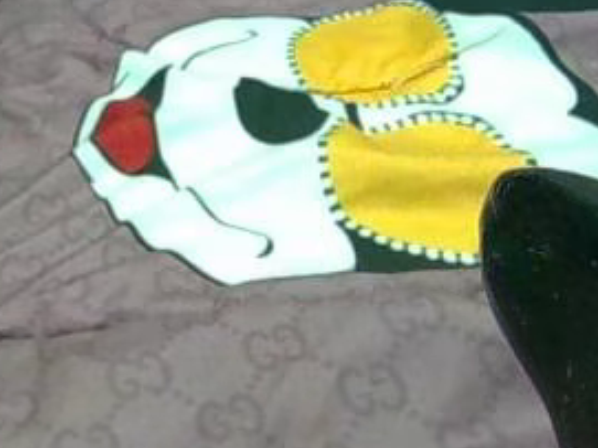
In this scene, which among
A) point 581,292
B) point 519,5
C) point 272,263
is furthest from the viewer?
point 519,5

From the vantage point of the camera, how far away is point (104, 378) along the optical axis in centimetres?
23.9

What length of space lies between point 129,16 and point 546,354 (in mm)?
330

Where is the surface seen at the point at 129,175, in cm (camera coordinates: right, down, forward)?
(-5.9, -1.7, 30.7)

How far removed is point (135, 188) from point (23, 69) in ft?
0.335

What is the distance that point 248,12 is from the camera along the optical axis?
1.280 feet

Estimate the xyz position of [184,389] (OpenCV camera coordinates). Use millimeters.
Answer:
(-30, 42, 236)

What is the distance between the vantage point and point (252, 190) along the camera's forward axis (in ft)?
0.989

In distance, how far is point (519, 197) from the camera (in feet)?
0.326

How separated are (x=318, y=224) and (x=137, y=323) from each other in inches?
2.70

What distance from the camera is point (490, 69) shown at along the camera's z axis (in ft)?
1.165

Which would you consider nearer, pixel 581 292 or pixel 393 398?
pixel 581 292

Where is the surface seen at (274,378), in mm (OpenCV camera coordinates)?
(-7, 39, 238)

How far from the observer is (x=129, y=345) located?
0.811 feet

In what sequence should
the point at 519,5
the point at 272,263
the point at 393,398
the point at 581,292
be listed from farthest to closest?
the point at 519,5 → the point at 272,263 → the point at 393,398 → the point at 581,292

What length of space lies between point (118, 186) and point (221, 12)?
0.123 meters

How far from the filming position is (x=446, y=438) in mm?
224

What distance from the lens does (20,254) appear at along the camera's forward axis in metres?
0.279

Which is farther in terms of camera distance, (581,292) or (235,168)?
(235,168)

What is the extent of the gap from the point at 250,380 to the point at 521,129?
0.485 ft

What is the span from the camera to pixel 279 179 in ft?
1.002
